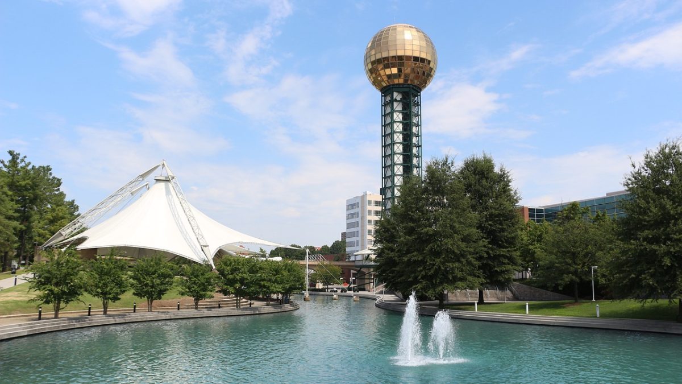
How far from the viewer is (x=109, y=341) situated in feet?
99.2

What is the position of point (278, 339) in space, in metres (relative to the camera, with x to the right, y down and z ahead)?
(-4.22, 9.99, 32.25)

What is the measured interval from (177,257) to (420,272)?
37.2 metres

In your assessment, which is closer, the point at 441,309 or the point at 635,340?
the point at 635,340

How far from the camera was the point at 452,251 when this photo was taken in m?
46.5

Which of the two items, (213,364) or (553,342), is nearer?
(213,364)

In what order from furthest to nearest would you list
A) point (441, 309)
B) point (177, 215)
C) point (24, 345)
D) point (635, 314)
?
point (177, 215) > point (441, 309) > point (635, 314) > point (24, 345)

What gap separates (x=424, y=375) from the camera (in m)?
21.4

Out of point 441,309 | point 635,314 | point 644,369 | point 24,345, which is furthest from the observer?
point 441,309

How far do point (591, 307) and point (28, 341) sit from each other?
4397cm

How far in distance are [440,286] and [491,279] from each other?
7.88 meters

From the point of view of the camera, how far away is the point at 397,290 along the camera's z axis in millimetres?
55750

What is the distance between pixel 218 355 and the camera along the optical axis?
26109 millimetres

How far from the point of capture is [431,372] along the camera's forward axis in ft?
72.1

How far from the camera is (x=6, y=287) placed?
48.9m

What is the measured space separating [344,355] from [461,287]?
74.4 feet

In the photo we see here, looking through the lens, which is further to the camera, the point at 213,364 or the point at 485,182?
the point at 485,182

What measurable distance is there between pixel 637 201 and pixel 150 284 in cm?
4124

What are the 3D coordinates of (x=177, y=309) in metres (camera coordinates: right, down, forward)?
(-16.69, 11.96, 48.56)

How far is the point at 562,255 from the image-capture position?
150 ft

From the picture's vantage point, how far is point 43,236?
260 feet

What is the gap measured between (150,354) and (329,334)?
507 inches

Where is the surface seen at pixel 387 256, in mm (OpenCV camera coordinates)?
(5471, 7653, 56156)
